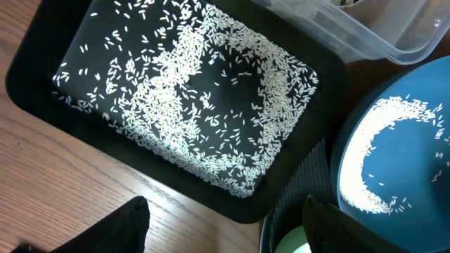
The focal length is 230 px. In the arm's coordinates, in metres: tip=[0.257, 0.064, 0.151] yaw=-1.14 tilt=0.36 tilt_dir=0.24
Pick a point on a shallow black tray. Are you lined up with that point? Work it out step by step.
Shallow black tray: pixel (60, 13)
Spot straight below the gripper: (216, 142)
Gap right in the image ≈ -0.148 m
Gap up in the image ≈ 0.126 m
Image right, in the arm's axes = (cos(yaw), sin(yaw)) = (cos(-1.14), sin(-1.14)) = (0.418, -0.909)
Image up, in the arm's axes = (-sin(yaw), cos(yaw)) = (0.909, 0.418)
Move = gap right · image right + gap up · image up = -0.148 · (0.418, -0.909) + 0.126 · (0.909, 0.418) = (0.053, 0.187) m
New position = tip + move = (0.257, 0.064) + (0.053, 0.187) = (0.310, 0.251) m
Length of the move = √(0.053² + 0.187²) = 0.194 m
Lined up (within 0.02 m)? 0.194 ≥ 0.02, so no
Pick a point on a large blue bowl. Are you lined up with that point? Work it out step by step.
Large blue bowl: pixel (403, 164)
Spot straight below the gripper: (216, 142)
Gap right in the image ≈ 0.217 m
Gap up in the image ≈ -0.026 m
Image right, in the arm's axes = (cos(yaw), sin(yaw)) = (cos(-1.14), sin(-1.14)) = (0.418, -0.909)
Image up, in the arm's axes = (-sin(yaw), cos(yaw)) = (0.909, 0.418)
Move = gap right · image right + gap up · image up = 0.217 · (0.418, -0.909) + (-0.026) · (0.909, 0.418) = (0.067, -0.208) m
New position = tip + move = (0.257, 0.064) + (0.067, -0.208) = (0.324, -0.144) m
Length of the move = √(0.067² + (-0.208)²) = 0.219 m
Lined up (within 0.02 m)? 0.219 ≥ 0.02, so no
